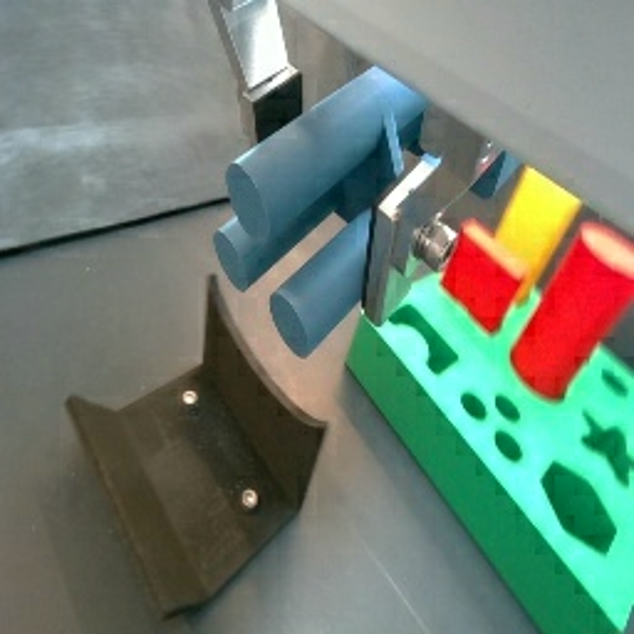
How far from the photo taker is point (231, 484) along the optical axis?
26.2 cm

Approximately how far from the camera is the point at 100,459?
0.22 meters

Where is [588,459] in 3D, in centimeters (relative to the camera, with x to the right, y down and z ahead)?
(21.7, 8.3, 29.8)

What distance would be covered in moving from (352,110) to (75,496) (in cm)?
24.0

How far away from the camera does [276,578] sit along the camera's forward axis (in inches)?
9.49

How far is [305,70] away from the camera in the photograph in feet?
1.90

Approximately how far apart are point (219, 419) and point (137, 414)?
0.06m

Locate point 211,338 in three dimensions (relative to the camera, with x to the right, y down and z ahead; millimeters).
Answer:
(-74, 12, 293)

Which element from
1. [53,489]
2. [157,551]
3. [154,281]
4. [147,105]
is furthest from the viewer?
[147,105]

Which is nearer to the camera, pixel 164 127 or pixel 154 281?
pixel 154 281

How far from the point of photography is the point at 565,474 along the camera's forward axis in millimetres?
291

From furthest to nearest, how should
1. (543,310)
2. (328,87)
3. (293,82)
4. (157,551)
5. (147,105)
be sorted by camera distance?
(328,87) → (147,105) → (543,310) → (157,551) → (293,82)

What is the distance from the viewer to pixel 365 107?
12.6 centimetres

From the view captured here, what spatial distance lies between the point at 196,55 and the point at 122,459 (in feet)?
1.26

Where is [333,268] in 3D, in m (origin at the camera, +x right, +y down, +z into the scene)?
(0.008, -0.012, 0.132)

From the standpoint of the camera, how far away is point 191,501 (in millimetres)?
249

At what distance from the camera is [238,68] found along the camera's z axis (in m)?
0.14

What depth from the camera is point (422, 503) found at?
298 millimetres

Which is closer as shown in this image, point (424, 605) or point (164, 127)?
point (424, 605)

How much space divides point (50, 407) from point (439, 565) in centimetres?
28.8

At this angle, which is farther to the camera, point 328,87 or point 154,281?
point 328,87

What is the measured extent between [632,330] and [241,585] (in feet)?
1.70

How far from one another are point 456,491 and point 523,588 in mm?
62
